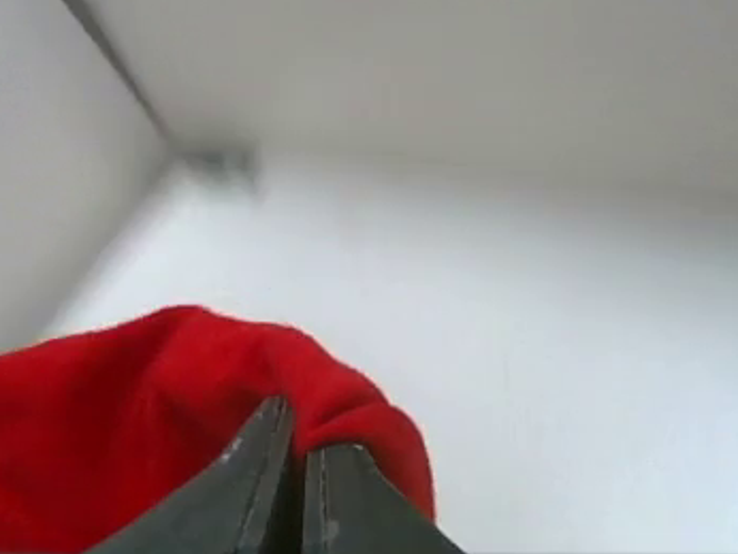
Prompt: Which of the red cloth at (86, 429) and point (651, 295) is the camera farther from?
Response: point (651, 295)

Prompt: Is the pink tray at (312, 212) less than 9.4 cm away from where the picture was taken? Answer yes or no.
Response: no pink tray visible

